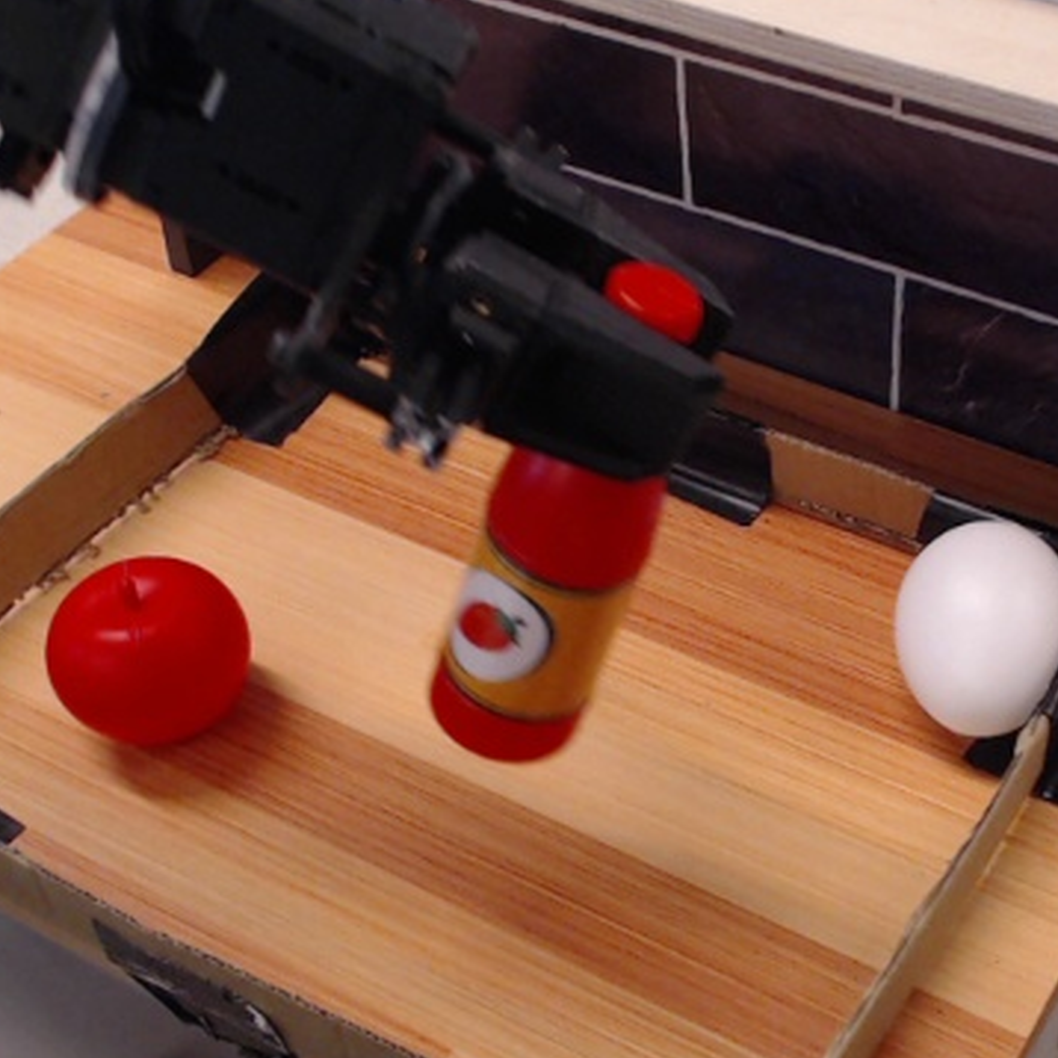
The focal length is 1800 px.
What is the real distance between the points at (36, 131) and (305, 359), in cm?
6.4
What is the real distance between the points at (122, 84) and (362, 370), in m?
0.060
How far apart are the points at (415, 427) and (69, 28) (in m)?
0.087
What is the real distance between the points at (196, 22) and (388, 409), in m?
0.067
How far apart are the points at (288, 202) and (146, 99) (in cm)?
2.6
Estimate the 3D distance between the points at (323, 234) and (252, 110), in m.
0.023
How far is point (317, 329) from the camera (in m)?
0.271
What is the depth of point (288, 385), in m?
0.273
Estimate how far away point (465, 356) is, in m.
0.289
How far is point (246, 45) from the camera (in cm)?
27.9
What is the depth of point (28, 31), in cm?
28.5
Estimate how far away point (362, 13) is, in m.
0.285
